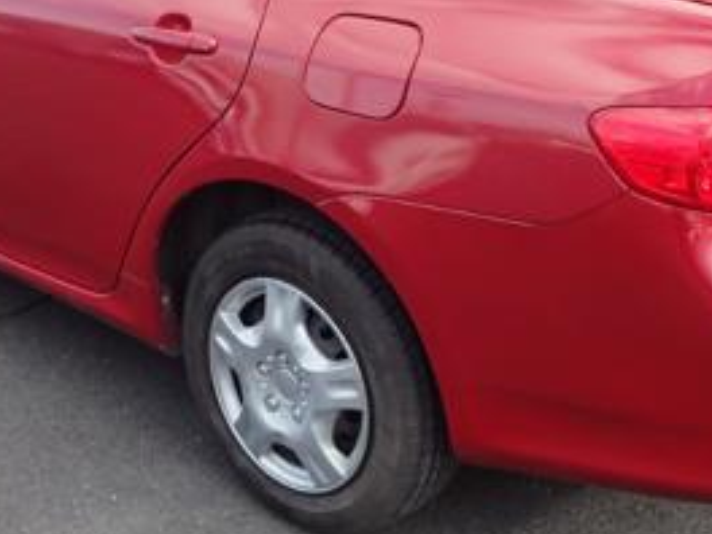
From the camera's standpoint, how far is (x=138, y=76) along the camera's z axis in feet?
9.22

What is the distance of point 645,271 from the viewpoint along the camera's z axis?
2136 millimetres

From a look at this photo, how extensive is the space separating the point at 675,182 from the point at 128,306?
1.44m

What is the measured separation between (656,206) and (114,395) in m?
1.79

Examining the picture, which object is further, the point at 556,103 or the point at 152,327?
the point at 152,327

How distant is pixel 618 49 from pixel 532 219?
31 cm

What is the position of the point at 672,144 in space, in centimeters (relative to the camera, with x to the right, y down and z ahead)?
(49, -19, 209)

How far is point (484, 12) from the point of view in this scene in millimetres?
2321

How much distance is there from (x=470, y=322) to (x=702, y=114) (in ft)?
1.80

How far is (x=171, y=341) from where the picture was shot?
309cm

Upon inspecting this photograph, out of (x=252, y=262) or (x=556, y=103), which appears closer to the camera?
(x=556, y=103)

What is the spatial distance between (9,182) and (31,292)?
0.88m

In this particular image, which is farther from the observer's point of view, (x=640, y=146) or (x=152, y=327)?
(x=152, y=327)

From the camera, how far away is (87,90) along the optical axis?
293 cm

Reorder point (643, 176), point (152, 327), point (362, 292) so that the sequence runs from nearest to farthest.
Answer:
1. point (643, 176)
2. point (362, 292)
3. point (152, 327)

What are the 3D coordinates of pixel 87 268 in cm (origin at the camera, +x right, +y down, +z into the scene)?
(-62, 0, 316)

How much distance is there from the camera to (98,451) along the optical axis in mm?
3197

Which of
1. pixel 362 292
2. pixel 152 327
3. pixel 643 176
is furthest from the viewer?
pixel 152 327

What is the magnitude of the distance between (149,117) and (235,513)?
87 cm

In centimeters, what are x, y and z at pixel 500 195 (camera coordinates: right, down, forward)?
(24, -12, 224)

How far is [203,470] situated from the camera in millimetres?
3122

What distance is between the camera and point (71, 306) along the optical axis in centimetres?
362

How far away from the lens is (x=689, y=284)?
211 cm
